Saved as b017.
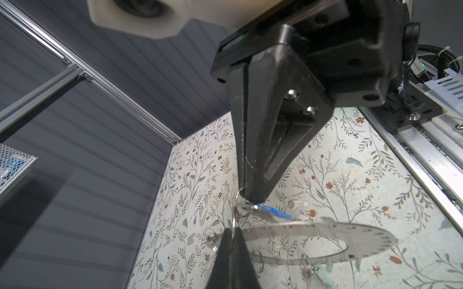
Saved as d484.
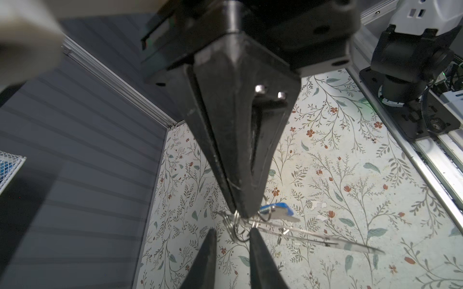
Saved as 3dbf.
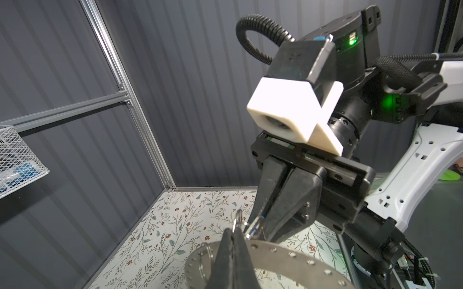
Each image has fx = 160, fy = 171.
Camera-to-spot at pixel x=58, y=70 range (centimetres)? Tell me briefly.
About 48.4 cm.
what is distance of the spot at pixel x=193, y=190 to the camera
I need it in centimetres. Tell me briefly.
Looks like 76.4 cm.
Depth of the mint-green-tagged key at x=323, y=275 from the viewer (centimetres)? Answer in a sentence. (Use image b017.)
Its depth is about 24.0 cm.
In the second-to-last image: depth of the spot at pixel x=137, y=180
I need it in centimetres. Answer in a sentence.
The depth is 61.4 cm.
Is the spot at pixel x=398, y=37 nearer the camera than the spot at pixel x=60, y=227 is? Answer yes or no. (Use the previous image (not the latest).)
yes
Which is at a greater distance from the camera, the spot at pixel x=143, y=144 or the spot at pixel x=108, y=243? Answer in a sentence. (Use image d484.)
The more distant is the spot at pixel x=143, y=144.
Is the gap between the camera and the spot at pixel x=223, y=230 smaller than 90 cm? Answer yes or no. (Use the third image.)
yes
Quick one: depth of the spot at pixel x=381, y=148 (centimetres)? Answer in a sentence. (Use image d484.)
The depth is 32.0 cm.
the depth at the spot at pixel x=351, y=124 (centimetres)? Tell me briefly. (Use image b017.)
Roughly 33.4 cm from the viewpoint.
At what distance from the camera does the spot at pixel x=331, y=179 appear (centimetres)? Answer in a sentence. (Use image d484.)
The depth is 34.0 cm.
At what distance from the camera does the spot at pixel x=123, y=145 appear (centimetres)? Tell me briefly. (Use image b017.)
Close to 65.7 cm.
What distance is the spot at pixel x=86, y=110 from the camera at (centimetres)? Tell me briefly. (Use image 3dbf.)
Around 52.8 cm.
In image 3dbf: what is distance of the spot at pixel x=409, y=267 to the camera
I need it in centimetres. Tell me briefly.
About 35.4 cm.
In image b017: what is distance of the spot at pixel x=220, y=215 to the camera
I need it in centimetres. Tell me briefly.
Close to 41.2 cm.
